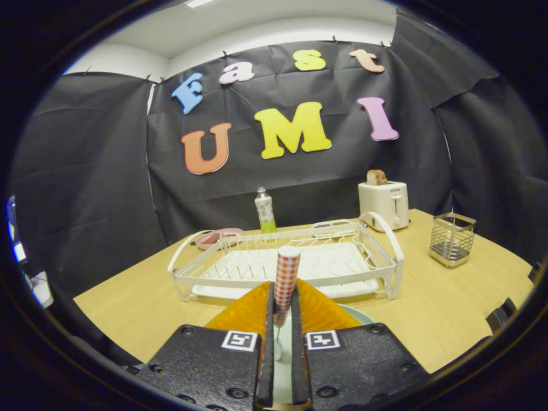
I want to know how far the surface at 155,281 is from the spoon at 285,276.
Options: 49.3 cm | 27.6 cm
49.3 cm

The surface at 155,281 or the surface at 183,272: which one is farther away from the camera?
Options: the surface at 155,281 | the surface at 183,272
the surface at 155,281

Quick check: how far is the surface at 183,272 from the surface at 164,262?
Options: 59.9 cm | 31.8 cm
31.8 cm

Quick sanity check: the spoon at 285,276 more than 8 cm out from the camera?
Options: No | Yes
Yes

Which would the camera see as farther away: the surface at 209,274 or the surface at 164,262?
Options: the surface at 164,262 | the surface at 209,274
the surface at 164,262

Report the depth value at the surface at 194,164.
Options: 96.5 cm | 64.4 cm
96.5 cm

